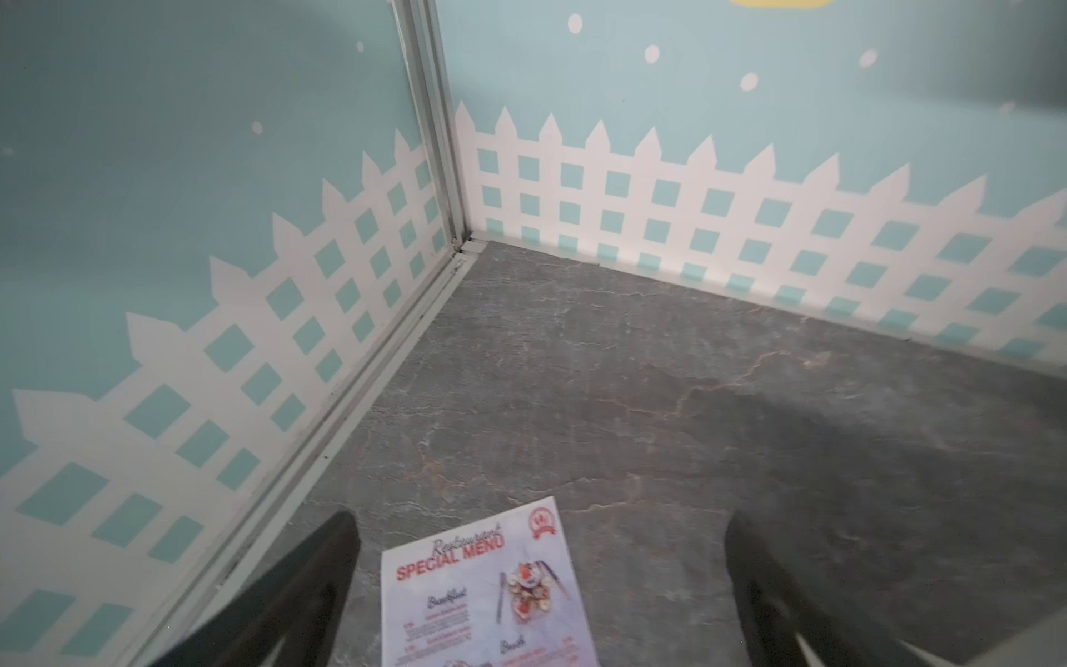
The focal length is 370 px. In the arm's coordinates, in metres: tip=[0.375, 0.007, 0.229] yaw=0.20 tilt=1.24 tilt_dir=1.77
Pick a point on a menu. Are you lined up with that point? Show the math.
Menu: at (491, 589)
Going straight down, the gripper lands at: (536, 642)
Offset right in the image ~ -0.033 m
Offset up in the image ~ 0.028 m
Image right, in the arm's axes = (cos(yaw), sin(yaw)) = (cos(0.20), sin(0.20)) = (0.980, 0.199)
Image up, in the arm's axes = (-sin(yaw), cos(yaw)) = (-0.199, 0.980)
Move = offset right * image right + offset up * image up = -0.033 * (0.980, 0.199) + 0.028 * (-0.199, 0.980) = (-0.038, 0.021) m
New position = tip + move = (0.375, 0.007) + (-0.038, 0.021) = (0.337, 0.028) m
Distance to move = sqrt((-0.038)**2 + 0.021**2) = 0.043 m
Lined up (within 0.02 m)? 0.043 >= 0.02, so no
